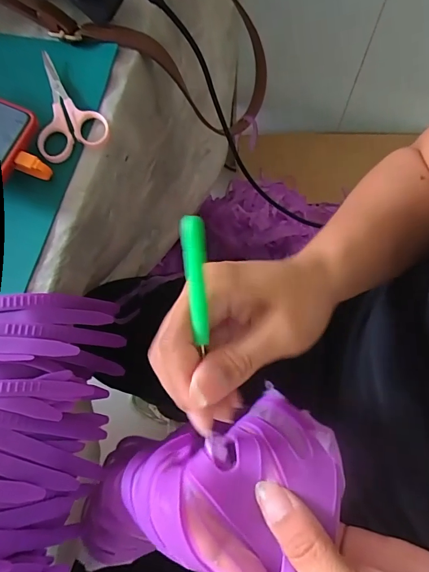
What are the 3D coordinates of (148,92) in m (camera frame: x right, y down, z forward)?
(-0.067, -0.196, 0.395)

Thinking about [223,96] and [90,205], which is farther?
[223,96]

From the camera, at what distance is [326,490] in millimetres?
190

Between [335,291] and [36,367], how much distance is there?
0.20 meters

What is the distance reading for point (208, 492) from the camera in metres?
0.19

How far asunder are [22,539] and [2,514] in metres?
0.02

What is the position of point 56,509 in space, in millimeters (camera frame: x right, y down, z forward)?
(-110, 155, 271)

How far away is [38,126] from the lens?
0.31 metres

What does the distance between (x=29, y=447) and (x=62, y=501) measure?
0.06m

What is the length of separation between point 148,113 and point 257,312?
29.9 centimetres

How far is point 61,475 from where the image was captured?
26.6 centimetres

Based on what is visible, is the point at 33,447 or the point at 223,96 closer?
the point at 33,447

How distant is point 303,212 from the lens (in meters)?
0.81

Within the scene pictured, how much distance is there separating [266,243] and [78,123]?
45.3cm

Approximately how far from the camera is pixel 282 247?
2.404 feet

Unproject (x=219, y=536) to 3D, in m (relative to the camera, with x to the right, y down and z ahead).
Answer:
(0.002, 0.116, 0.180)

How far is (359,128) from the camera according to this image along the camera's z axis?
0.91 metres

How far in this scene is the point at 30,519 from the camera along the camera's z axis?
251mm

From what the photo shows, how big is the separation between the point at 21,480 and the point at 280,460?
0.539ft

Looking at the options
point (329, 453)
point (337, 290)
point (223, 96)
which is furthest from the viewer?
point (223, 96)

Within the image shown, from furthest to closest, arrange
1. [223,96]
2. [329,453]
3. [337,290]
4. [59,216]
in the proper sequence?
[223,96] > [59,216] > [337,290] > [329,453]

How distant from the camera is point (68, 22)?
350 mm

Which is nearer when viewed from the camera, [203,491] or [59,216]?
[203,491]
